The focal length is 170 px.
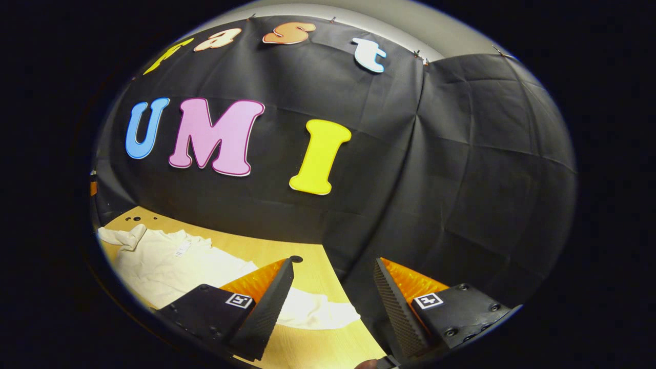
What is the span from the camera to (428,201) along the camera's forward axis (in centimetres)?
59.1

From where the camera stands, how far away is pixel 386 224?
709mm

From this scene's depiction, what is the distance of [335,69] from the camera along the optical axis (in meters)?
0.513

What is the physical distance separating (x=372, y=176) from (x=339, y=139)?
0.236 meters

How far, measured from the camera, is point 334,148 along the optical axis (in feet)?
2.023

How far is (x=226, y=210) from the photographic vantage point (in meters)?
0.585

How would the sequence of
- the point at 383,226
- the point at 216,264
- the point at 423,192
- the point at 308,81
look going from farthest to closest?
the point at 383,226, the point at 423,192, the point at 308,81, the point at 216,264

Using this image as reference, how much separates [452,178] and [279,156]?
680mm

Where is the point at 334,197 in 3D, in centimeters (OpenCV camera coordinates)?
(2.6, 4.3, 69.8)

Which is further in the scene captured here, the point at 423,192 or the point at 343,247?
the point at 343,247

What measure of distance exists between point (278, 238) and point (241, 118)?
59.1 cm

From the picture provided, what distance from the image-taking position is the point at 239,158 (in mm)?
522

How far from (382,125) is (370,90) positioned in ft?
0.637

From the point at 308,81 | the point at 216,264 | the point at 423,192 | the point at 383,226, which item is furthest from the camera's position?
the point at 383,226

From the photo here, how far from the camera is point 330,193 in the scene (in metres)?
0.687

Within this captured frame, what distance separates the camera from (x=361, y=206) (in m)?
0.738

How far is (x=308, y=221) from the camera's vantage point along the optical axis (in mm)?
704

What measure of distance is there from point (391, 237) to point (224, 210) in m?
0.738

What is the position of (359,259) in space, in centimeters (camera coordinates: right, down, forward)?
(15.2, 40.4, 75.3)

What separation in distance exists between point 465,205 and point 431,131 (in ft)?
1.339

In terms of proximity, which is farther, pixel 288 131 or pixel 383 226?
pixel 383 226

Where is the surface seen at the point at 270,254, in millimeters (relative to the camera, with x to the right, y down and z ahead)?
(-234, 299, 581)
